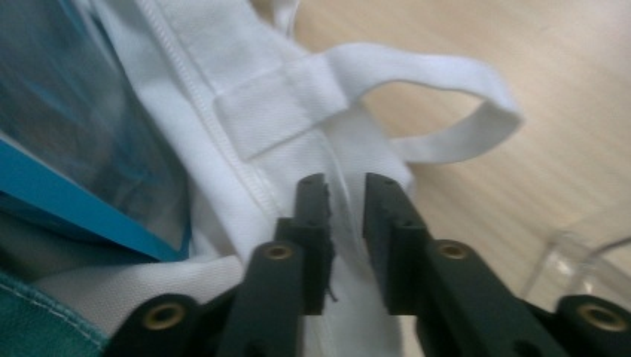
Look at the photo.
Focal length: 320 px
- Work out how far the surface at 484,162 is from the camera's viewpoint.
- 18.8 centimetres.
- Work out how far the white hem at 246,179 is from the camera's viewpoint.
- 10.2 centimetres.
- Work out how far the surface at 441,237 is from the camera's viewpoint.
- 16.6 centimetres.
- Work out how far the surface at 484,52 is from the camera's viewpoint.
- 23.0 centimetres.
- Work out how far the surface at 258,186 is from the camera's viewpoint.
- 10.3 centimetres.
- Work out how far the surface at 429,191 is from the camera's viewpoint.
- 17.7 centimetres.
